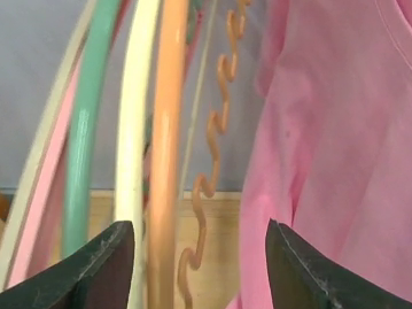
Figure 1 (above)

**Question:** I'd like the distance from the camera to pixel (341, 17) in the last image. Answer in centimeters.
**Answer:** 35.3

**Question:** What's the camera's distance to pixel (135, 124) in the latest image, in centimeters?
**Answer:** 18.2

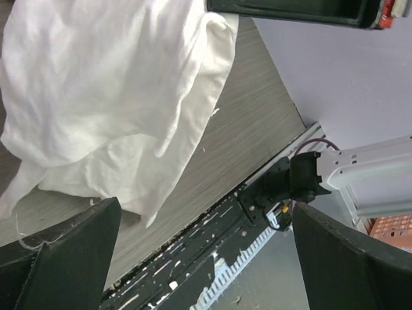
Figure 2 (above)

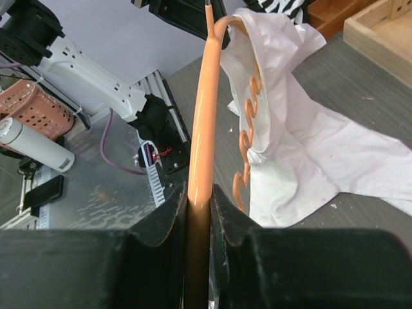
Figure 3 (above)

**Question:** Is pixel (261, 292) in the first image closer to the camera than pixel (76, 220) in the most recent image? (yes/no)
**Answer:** yes

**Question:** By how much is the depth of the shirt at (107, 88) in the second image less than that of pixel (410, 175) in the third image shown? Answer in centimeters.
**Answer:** 22.7

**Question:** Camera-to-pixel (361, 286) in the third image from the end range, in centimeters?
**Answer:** 8.9

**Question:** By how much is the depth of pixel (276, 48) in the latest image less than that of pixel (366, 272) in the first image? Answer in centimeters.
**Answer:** 11.3

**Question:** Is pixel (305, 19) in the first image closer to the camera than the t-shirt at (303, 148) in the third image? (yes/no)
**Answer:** yes

